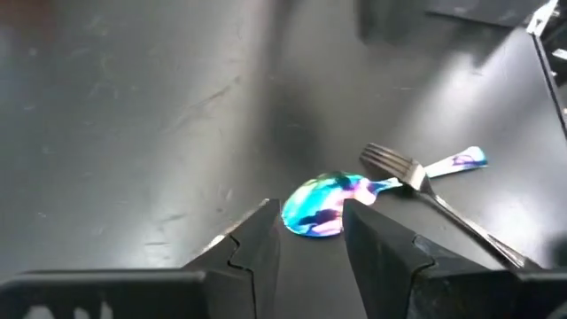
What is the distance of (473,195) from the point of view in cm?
25.1

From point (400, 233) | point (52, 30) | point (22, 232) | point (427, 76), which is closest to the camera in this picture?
point (400, 233)

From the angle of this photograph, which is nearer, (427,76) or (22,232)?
(22,232)

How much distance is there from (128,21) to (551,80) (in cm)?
48.4

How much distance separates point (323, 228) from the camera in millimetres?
202

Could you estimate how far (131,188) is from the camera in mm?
194

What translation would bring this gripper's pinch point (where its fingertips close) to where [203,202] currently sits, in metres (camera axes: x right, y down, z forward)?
(-0.068, 0.009, 0.090)

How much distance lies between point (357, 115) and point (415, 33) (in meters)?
0.162

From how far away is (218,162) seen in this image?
0.215 metres

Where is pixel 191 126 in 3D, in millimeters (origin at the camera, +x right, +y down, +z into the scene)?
(-74, -28, 224)

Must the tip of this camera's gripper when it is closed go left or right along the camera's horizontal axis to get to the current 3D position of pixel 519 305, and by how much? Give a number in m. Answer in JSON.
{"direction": "right", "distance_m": 0.020}

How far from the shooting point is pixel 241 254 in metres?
0.064

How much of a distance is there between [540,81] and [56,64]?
512mm

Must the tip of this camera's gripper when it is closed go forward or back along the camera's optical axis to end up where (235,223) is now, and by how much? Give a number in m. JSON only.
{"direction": "forward", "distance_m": 0.088}

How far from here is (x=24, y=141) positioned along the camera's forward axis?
0.634ft

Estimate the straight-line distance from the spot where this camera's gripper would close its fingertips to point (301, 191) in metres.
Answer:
0.099

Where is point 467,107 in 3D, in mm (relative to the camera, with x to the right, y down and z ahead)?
(191, -58, 301)

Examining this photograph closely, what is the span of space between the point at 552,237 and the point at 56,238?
14.98 inches

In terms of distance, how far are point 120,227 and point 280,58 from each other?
0.645ft

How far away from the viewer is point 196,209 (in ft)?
0.644

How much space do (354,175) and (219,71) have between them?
0.148 metres

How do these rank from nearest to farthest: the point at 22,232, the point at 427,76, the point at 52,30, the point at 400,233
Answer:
1. the point at 400,233
2. the point at 22,232
3. the point at 52,30
4. the point at 427,76

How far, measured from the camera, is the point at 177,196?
0.198 m

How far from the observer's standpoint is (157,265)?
0.176 meters

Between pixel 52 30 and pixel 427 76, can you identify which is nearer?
pixel 52 30

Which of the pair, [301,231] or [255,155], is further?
[255,155]

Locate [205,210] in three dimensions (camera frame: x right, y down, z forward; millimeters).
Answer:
(-55, 33, 197)
